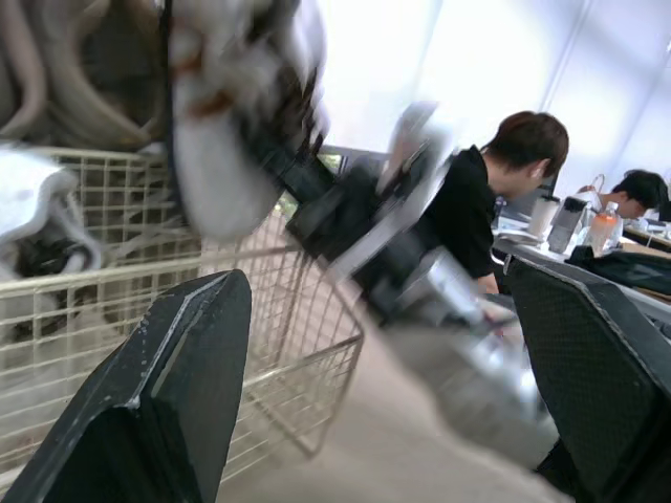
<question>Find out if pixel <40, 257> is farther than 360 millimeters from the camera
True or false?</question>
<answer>false</answer>
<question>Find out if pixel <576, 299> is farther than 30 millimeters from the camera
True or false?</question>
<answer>true</answer>
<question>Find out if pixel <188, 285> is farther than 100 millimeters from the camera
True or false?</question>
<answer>false</answer>
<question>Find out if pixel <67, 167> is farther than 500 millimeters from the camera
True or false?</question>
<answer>false</answer>
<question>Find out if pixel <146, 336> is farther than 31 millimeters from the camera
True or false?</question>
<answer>true</answer>
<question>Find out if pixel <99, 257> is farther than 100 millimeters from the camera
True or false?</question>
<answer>true</answer>
